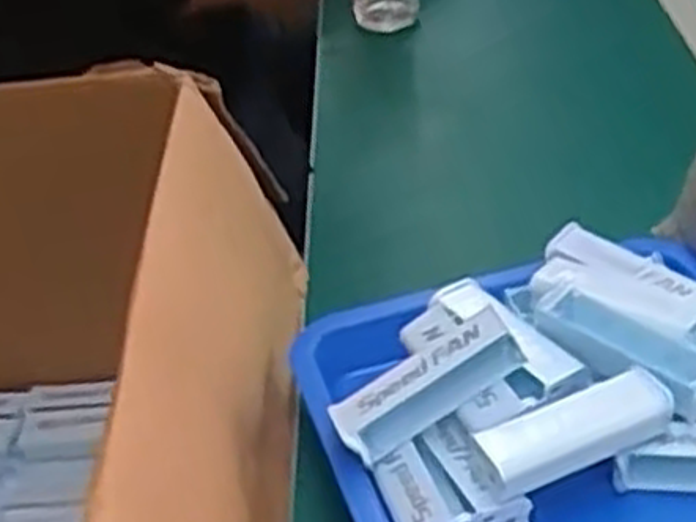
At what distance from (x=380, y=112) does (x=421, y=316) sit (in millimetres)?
424

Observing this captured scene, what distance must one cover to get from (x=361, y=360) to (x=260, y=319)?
0.216 feet

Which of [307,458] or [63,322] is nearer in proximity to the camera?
[307,458]

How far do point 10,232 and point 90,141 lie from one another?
0.414ft

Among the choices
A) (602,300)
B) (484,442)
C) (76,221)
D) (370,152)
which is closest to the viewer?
(484,442)

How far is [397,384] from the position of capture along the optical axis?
577 mm

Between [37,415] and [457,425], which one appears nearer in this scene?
[457,425]

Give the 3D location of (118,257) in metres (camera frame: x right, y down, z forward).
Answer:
(-0.169, -0.002, 0.850)

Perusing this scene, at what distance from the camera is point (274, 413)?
2.187 ft

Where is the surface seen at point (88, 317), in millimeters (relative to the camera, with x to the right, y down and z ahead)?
(-200, 44, 892)

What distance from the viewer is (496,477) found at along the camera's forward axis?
545 mm

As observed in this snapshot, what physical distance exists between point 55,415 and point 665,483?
1.618 feet

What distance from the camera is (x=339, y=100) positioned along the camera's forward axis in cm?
105.0

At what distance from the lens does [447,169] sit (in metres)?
0.97

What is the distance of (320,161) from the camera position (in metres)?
0.96

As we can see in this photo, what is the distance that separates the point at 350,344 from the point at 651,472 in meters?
0.19

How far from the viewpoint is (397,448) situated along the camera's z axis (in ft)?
1.91

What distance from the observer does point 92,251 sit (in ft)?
2.79

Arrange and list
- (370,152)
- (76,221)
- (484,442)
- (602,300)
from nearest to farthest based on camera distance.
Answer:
(484,442)
(602,300)
(76,221)
(370,152)

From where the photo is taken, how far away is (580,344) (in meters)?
0.60

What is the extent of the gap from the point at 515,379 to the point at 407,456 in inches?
2.70

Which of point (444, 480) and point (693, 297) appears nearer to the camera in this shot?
point (444, 480)

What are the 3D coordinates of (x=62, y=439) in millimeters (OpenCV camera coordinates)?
(-215, 134, 872)
